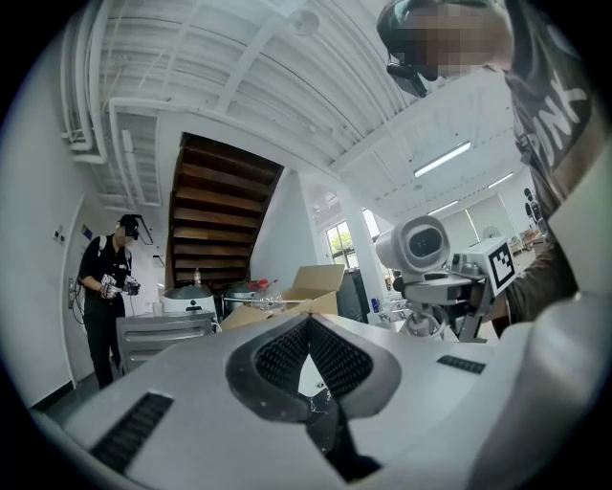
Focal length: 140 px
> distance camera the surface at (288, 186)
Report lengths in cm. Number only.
200.2
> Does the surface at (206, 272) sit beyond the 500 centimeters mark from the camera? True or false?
false
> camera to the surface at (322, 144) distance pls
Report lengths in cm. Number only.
181.4
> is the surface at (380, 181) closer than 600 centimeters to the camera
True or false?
true
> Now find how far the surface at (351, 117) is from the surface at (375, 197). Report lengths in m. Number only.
2.378
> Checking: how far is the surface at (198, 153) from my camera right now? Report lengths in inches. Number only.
48.6
